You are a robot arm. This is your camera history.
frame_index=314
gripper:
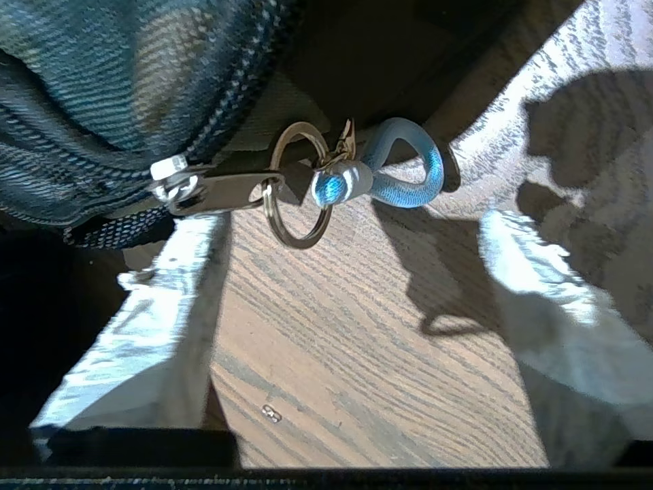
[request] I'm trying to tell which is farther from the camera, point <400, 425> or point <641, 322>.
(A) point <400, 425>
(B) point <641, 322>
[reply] (A)
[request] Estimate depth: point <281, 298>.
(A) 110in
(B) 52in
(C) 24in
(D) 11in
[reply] (D)
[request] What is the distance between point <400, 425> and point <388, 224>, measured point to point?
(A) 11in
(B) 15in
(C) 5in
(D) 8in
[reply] (C)
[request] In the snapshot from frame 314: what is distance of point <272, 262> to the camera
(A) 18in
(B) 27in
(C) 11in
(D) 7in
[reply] (C)
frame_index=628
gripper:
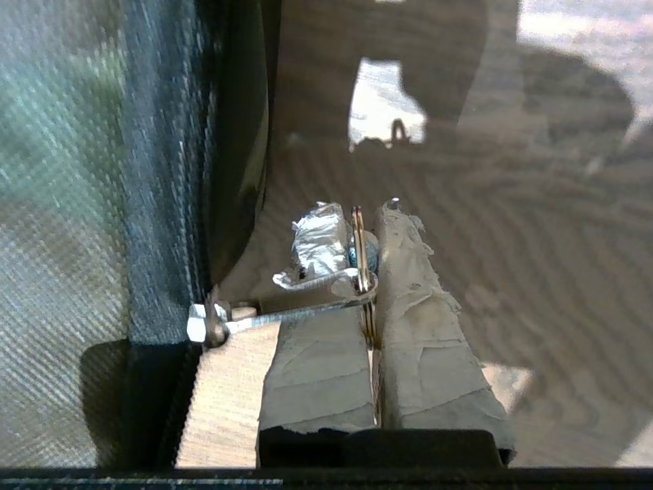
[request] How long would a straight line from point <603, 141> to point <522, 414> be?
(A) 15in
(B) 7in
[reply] (B)
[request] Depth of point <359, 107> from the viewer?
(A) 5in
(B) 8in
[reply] (B)
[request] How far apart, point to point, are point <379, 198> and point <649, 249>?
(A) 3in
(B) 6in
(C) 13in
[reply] (B)
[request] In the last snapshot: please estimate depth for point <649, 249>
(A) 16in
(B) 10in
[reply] (B)
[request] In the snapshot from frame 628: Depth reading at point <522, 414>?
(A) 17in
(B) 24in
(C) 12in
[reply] (C)
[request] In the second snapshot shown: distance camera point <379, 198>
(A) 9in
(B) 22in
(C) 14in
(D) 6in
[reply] (A)
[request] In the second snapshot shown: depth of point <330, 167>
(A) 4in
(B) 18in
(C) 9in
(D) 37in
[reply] (C)
